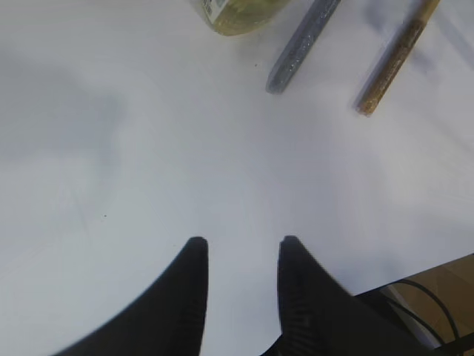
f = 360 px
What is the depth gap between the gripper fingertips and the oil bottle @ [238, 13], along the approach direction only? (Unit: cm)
17.7 cm ahead.

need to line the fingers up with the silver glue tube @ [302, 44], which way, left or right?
Right, I think.

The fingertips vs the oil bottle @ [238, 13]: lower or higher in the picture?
In the picture, the fingertips appear lower than the oil bottle @ [238, 13].

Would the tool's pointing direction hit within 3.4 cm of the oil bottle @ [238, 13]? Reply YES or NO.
NO

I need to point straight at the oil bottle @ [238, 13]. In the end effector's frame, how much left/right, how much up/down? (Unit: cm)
The gripper should go 0.3 cm left and 8.0 cm up.

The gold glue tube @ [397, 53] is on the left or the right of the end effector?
Pretty sure it's right.

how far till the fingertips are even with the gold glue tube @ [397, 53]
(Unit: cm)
About 25.1 cm, forward only.

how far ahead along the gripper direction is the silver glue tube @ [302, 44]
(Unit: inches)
About 8.9 in, forward only.

